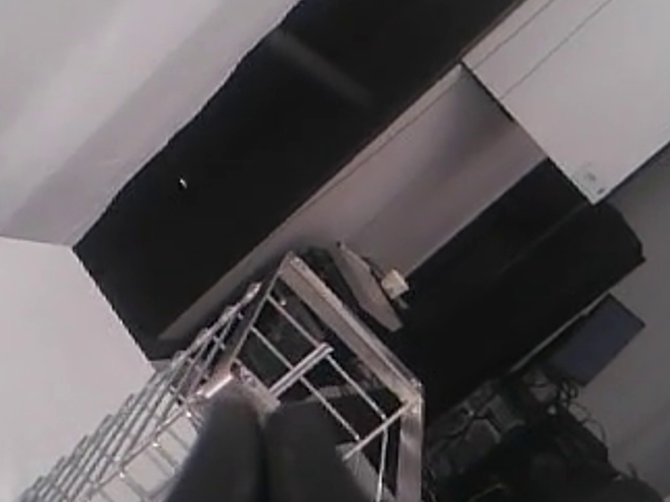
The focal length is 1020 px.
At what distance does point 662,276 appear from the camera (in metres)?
3.762

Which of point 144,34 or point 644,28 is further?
point 644,28

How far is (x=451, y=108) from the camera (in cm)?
251.0

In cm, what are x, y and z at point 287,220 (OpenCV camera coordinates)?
(-11.4, -7.2, 243.3)

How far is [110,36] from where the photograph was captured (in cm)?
71.2

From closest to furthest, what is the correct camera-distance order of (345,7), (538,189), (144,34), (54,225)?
(144,34) < (54,225) < (345,7) < (538,189)

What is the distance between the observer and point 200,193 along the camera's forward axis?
7.612 ft

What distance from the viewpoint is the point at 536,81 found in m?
2.419

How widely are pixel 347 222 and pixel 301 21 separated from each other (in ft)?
2.225

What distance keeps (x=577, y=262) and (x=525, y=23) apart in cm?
140.2

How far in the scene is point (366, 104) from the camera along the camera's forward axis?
2.301 meters

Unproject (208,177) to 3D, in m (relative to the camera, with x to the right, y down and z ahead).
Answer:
(-0.287, -0.167, 2.294)

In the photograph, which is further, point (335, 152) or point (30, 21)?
point (335, 152)

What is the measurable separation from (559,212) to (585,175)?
878 mm

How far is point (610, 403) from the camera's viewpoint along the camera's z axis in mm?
3788

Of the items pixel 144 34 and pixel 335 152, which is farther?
pixel 335 152

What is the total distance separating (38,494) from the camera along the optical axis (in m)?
0.550

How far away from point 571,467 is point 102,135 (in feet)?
9.915

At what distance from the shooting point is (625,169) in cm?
268.1

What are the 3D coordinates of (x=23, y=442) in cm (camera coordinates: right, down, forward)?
(-18.6, 11.5, 60.5)

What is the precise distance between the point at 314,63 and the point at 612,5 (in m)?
0.699

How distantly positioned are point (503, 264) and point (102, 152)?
2.822m

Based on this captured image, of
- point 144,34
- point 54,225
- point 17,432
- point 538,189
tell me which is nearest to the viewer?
point 17,432
